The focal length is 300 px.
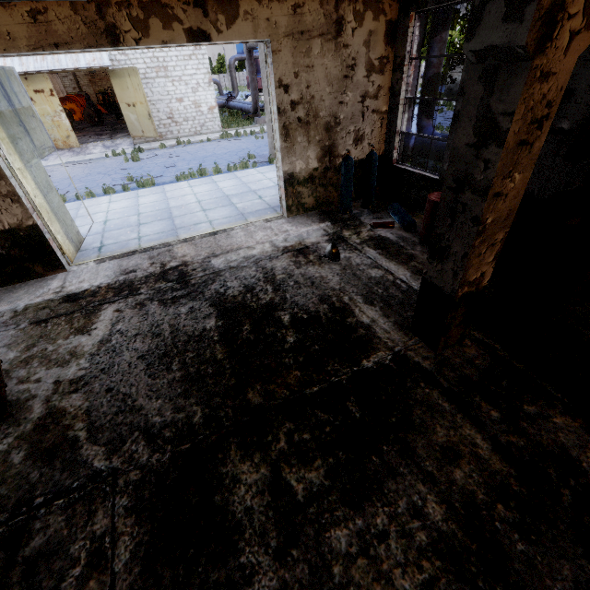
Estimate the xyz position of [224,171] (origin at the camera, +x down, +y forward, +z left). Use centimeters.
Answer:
(-566, 1348, 322)

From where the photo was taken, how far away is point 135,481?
3.16m

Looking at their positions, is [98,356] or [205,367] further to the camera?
[98,356]

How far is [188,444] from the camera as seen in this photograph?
3432mm

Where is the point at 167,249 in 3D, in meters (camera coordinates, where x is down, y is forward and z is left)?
(-1.15, 7.43, 3.22)

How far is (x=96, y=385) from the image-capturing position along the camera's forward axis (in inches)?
165

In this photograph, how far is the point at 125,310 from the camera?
5555 millimetres

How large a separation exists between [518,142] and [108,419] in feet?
17.7

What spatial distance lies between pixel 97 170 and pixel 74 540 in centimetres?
1753

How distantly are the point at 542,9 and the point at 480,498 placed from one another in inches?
157

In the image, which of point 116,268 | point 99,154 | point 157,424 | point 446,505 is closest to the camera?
point 446,505

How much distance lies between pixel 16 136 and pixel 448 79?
34734mm

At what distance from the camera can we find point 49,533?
284 centimetres

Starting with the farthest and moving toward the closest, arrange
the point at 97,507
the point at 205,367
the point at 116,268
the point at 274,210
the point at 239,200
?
the point at 239,200, the point at 274,210, the point at 116,268, the point at 205,367, the point at 97,507

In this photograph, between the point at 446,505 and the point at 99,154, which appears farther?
the point at 99,154

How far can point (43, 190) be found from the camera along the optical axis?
22.1 feet

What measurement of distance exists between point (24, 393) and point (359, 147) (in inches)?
349

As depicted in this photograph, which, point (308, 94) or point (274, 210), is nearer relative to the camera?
point (308, 94)

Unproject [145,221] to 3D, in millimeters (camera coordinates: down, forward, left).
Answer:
(-2302, 9266, 4705)

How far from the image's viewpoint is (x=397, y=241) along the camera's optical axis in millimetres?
6930

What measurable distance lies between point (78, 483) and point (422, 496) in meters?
3.59

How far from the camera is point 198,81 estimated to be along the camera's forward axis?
2092 centimetres

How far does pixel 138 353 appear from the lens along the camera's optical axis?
464 centimetres
